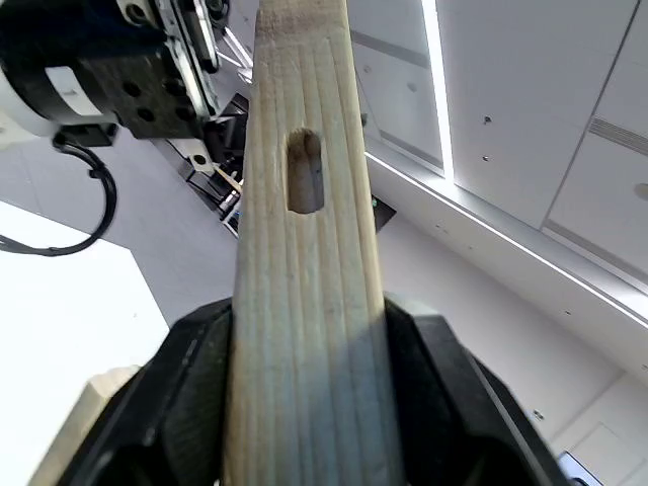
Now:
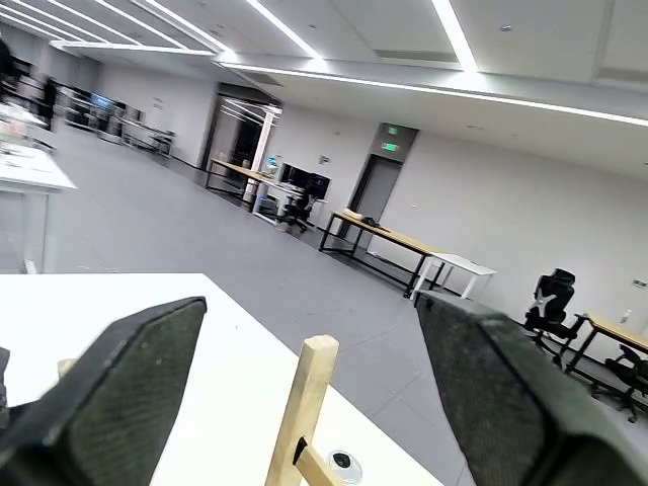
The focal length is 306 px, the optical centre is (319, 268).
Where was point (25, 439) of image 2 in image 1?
on the gripper
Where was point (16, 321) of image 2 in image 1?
out of view
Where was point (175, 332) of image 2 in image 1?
on the gripper
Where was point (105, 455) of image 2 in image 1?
on the gripper
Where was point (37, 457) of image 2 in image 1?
on the gripper
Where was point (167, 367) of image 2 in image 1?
on the gripper
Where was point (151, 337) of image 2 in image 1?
on the gripper
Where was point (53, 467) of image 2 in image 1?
on the gripper
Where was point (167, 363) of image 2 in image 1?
on the gripper
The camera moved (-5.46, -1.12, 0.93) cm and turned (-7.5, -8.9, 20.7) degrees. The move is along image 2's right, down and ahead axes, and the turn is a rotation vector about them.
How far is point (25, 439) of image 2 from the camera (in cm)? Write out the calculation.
Match in image 1: it moves with the camera, so can't triangulate
Depth by eye ≈ 4.5 cm
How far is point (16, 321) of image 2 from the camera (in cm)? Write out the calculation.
Match in image 1: out of view, so can't triangulate
Depth by eye ≈ 45.7 cm
